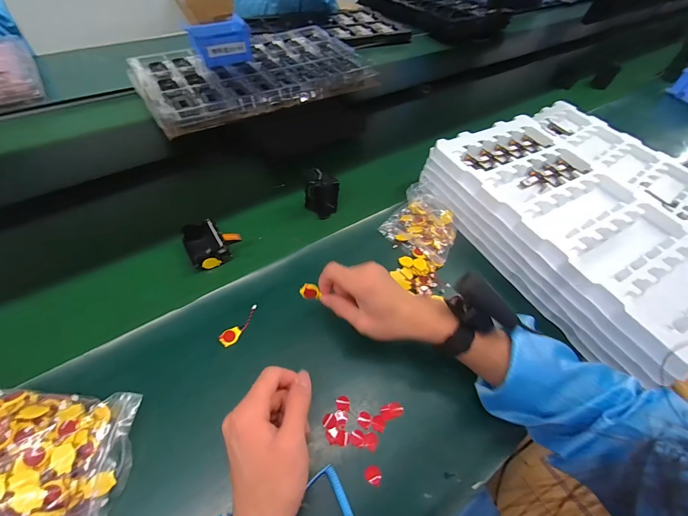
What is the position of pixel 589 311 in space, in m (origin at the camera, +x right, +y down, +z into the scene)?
(0.306, 0.067, 0.393)

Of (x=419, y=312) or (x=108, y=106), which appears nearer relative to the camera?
(x=419, y=312)

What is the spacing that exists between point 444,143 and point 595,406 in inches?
16.11

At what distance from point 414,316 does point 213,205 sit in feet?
2.010

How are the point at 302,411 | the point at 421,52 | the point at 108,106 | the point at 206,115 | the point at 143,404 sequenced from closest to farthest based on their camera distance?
the point at 302,411 → the point at 143,404 → the point at 206,115 → the point at 108,106 → the point at 421,52

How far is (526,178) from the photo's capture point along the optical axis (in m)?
0.515

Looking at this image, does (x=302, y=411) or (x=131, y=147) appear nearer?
(x=302, y=411)

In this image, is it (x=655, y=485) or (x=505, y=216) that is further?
(x=505, y=216)

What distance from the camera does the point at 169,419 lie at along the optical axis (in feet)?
1.107

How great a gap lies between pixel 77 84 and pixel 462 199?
3.803 feet

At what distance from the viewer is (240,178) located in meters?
0.762

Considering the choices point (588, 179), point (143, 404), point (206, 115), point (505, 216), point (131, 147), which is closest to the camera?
point (143, 404)

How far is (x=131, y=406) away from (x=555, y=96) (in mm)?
1304

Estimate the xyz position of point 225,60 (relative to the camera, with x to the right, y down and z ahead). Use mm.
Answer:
(-268, -444, 710)

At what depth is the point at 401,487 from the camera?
321 millimetres

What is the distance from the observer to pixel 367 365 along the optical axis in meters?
0.391

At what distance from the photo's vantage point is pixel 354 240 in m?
0.482

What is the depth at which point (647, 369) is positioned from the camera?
358 mm

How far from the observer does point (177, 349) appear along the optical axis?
0.372 metres

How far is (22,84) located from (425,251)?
2.878 feet

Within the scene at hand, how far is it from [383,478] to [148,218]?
27.26 inches

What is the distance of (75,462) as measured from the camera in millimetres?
289

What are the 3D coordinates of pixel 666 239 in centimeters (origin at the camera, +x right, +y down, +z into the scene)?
(45.5, -2.7, 44.4)
